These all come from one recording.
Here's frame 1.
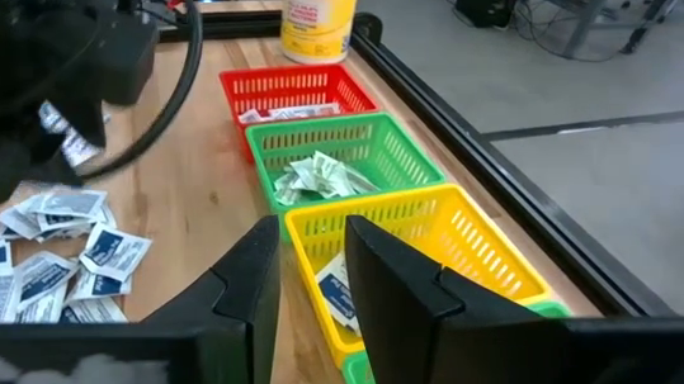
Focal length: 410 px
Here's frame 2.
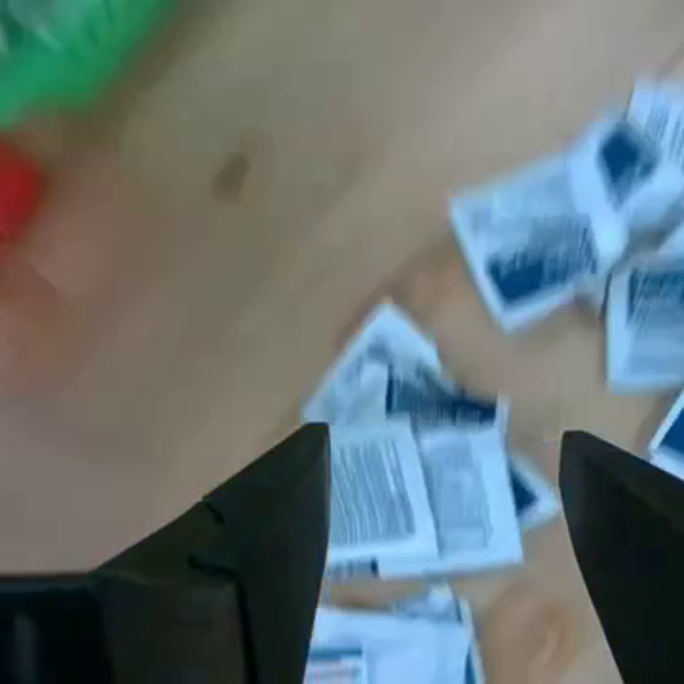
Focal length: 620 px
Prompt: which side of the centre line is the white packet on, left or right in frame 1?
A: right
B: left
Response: B: left

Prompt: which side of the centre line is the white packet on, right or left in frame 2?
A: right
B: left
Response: A: right

